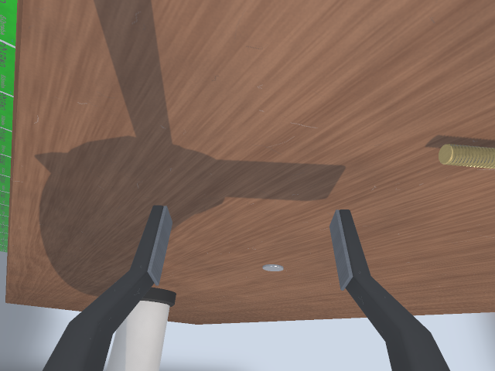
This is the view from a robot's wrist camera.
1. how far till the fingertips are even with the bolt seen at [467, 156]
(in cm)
0.9 centimeters
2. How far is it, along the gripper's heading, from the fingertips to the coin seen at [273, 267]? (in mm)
59 millimeters
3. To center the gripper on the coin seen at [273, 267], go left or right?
Right
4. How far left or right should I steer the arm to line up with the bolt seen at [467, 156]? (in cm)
Right 7.9 centimeters
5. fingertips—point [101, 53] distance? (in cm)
8.0 centimeters
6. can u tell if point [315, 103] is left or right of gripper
Right
